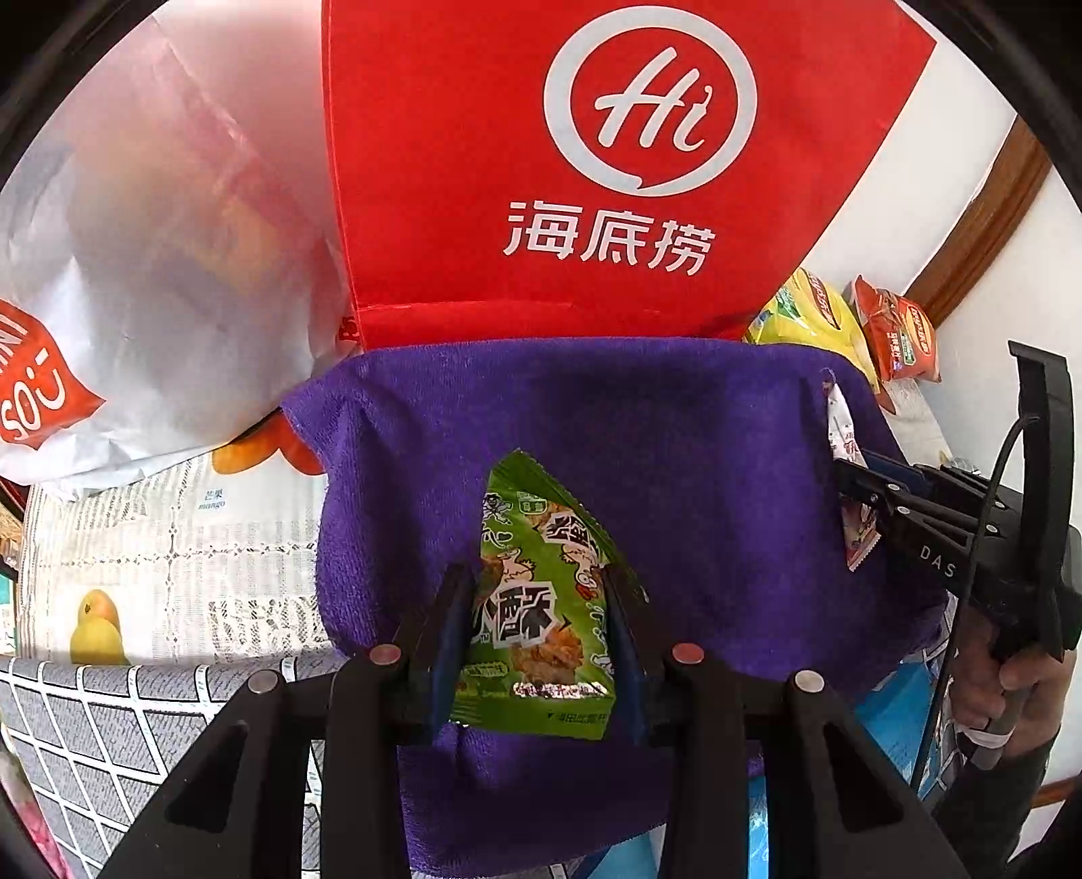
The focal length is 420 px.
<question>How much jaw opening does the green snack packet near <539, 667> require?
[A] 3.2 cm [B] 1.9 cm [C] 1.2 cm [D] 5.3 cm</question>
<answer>A</answer>
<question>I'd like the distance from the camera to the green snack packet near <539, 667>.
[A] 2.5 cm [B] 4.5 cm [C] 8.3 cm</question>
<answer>C</answer>
